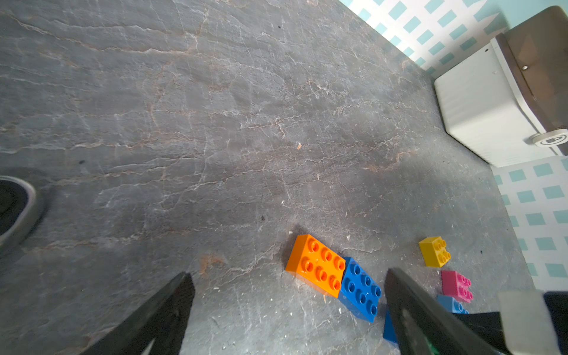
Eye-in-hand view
Along the gripper's axis, how far is the pink brick at (456,284) ahead of the jaws in millimetres?
120 mm
The yellow brick at (434,251): still ahead of the fingertips after they advance 300 mm in the direction they face?
nope
In this image, how far are the gripper's fingertips from the orange brick at (316,264) in millimetres?
84 mm
teleop check: sideways distance from claw to the pink brick at (456,284) in millimetres?
right by 241 mm
For alignment with the yellow brick at (434,251), what lateral step should the arm take in millimetres?
right by 206 mm
